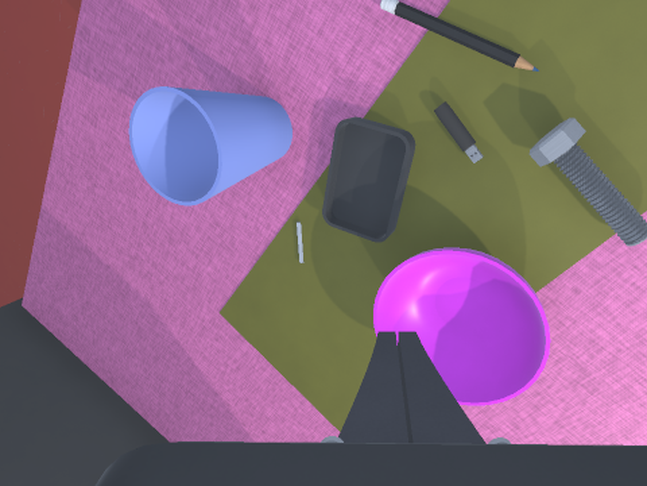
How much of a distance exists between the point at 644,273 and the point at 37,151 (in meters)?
1.79

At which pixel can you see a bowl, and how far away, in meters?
[468, 321], 0.376 meters

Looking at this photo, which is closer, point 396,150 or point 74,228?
point 396,150

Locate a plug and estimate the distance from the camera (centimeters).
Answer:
(458, 131), 31.7 centimeters

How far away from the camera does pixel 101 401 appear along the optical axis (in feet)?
2.23

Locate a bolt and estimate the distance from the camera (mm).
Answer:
(591, 181), 277 mm

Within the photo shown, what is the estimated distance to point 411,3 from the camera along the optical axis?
0.31m

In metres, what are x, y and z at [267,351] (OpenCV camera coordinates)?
(-0.062, 0.125, 0.512)

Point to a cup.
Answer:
(189,142)

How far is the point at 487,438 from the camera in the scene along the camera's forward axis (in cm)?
41.5

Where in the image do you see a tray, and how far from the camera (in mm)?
[367,177], 375 mm

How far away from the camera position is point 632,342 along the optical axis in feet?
1.05

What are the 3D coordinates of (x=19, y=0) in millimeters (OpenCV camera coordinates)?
(-881, -709, 1376)

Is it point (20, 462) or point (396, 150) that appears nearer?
point (396, 150)

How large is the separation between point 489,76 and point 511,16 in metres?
0.04

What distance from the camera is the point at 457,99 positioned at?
1.052ft

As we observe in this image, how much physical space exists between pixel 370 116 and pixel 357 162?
39mm

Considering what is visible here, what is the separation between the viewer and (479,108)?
0.32 meters

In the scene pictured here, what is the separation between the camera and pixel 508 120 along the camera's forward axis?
0.31 meters

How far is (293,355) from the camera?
496mm

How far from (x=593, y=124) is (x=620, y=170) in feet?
0.12

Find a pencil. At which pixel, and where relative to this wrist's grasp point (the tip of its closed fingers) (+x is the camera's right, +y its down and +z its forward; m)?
(456, 34), offset (0.068, -0.182, 0.149)
